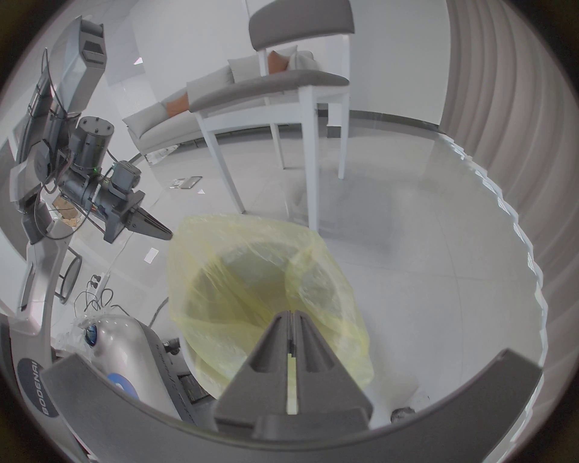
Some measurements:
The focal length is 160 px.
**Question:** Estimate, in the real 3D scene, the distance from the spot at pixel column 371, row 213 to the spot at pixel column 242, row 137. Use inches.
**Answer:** 57.0

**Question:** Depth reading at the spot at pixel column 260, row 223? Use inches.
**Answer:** 9.2

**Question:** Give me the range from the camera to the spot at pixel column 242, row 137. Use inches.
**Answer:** 54.6

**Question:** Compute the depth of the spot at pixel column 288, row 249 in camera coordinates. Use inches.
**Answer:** 8.6

